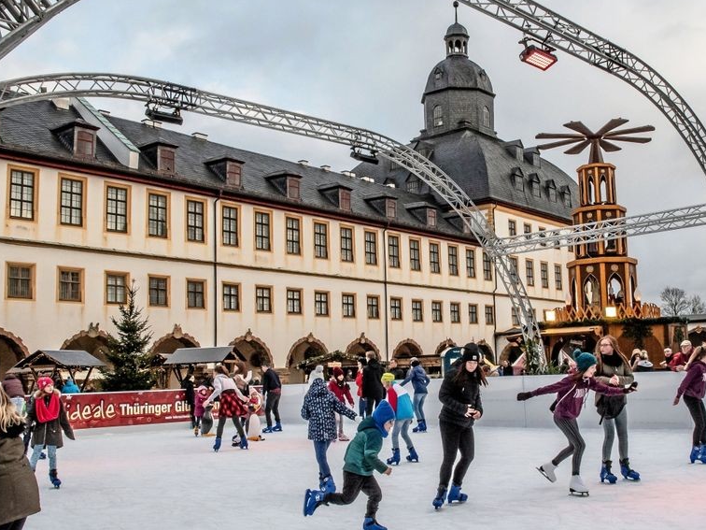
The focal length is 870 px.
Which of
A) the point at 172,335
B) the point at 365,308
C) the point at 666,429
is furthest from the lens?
the point at 365,308

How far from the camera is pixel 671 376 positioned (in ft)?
63.4

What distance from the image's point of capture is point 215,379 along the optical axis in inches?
761

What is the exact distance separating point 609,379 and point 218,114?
63.3ft

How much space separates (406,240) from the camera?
52.5 metres

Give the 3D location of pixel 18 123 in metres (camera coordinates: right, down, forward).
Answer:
(-13.79, -5.83, 37.51)

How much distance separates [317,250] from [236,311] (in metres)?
6.65

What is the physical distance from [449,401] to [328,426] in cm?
184

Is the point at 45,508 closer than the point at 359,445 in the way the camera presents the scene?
No

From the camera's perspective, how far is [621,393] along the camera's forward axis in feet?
35.0

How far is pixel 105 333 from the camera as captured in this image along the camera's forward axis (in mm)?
36792

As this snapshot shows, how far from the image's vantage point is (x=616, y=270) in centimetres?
3405

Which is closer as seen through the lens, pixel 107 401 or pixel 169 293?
pixel 107 401

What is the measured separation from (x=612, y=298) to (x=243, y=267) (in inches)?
713

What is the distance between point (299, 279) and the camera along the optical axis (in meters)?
45.5

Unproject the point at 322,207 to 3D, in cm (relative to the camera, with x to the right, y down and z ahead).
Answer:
(-161, -312, 4721)

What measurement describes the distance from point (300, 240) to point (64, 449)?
26.4 m

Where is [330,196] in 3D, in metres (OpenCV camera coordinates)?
(-1.26, -3.84, 49.42)

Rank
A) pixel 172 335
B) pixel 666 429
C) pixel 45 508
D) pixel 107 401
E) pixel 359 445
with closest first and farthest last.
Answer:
pixel 359 445 → pixel 45 508 → pixel 666 429 → pixel 107 401 → pixel 172 335

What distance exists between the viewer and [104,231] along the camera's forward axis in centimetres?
3805

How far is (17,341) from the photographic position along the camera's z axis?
112 feet

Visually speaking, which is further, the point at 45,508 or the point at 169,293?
the point at 169,293

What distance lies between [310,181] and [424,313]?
10.4 m
